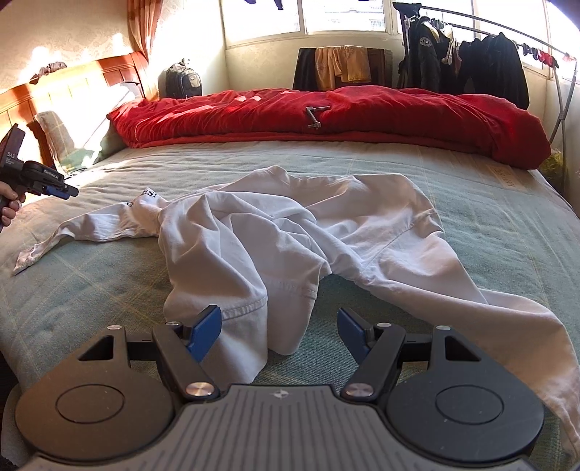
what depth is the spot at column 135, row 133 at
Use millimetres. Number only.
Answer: 1008
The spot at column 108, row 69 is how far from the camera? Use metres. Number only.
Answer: 1.060
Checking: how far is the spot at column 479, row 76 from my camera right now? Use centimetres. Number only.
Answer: 126.6
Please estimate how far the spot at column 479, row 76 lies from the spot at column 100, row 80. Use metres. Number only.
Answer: 2.505
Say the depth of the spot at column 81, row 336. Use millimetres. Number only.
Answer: 234
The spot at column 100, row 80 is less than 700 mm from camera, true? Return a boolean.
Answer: false
